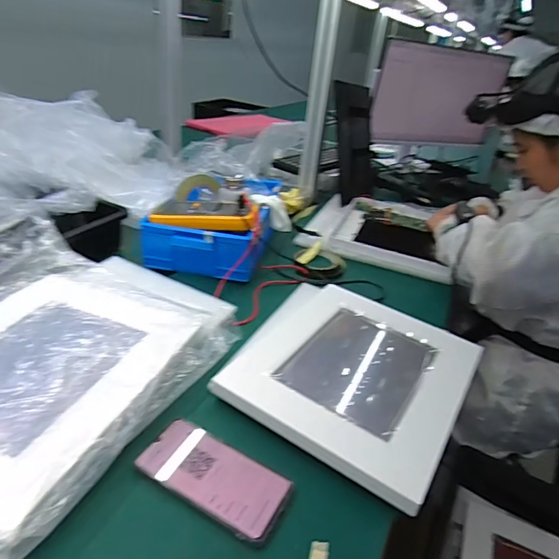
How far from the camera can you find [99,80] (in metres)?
1.139

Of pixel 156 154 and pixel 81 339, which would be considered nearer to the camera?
pixel 81 339

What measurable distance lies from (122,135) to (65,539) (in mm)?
864

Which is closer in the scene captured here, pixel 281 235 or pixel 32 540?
pixel 32 540

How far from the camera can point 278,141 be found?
1.060 m

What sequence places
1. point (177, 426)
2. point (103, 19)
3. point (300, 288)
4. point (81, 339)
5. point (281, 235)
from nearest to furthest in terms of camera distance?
point (177, 426), point (81, 339), point (300, 288), point (281, 235), point (103, 19)

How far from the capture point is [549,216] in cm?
70.6

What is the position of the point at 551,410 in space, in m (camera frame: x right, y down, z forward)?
(0.533, 0.257, 0.848)

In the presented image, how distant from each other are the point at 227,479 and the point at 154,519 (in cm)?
7.3

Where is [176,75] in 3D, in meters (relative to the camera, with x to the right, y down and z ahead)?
(-0.275, -0.545, 1.160)

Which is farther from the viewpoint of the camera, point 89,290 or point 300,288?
point 300,288

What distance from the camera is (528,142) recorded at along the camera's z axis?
2.620 ft

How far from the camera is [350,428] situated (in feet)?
1.538

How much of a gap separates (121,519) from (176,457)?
0.237 ft

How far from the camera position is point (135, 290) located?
2.035 ft

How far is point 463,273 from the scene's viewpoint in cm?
72.1

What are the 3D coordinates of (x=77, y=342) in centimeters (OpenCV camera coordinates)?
(-24.1, 7.5, 51.6)

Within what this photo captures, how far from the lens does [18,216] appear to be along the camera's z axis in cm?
65.2

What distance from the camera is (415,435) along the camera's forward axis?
460 mm

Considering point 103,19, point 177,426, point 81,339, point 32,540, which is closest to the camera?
point 32,540

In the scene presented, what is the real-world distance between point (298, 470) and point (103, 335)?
0.281 metres

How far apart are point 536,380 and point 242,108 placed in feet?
7.121

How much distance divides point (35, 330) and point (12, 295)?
3.28 inches
